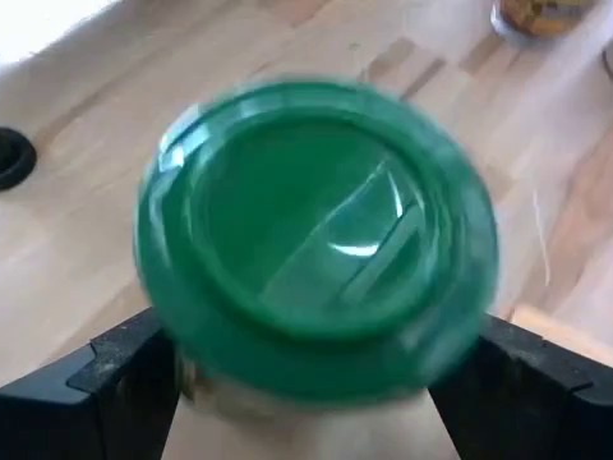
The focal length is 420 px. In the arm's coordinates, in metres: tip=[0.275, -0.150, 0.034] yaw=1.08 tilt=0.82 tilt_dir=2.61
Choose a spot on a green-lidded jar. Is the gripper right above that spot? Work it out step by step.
Green-lidded jar: at (317, 243)
Where the gripper would land: (295, 306)
Error right in the picture ≈ -0.001 m
Error up in the picture ≈ -0.003 m
Picture right, in the arm's axes = (cos(yaw), sin(yaw)) = (cos(1.08), sin(1.08)) = (0.471, 0.882)
Picture up, in the arm's axes = (-sin(yaw), cos(yaw)) = (-0.882, 0.471)
Move = error right · picture right + error up · picture up = -0.001 · (0.471, 0.882) + (-0.003) · (-0.882, 0.471) = (0.002, -0.002) m
New position = tip + move = (0.275, -0.150) + (0.002, -0.002) = (0.277, -0.152) m
Length of the move = √(0.002² + (-0.002)²) = 0.003 m
Lined up (within 0.02 m)? 0.003 < 0.02, so yes
